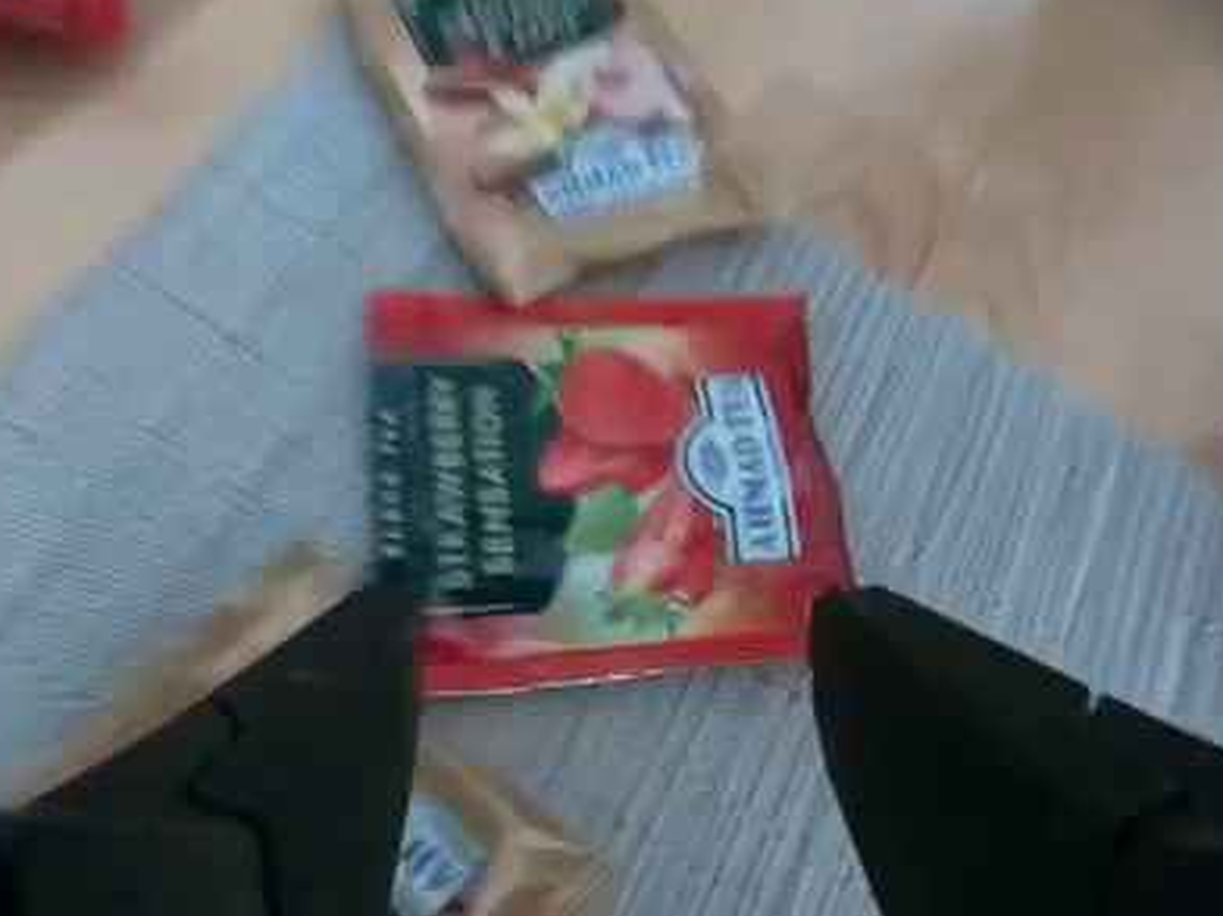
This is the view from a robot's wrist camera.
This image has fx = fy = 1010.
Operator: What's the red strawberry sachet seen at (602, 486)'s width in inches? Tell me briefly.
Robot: 2.9 inches, roughly.
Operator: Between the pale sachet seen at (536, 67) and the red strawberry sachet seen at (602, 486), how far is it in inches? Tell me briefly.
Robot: It's about 3.4 inches.
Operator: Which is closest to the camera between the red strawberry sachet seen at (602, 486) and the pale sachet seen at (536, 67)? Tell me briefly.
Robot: The red strawberry sachet, I think.
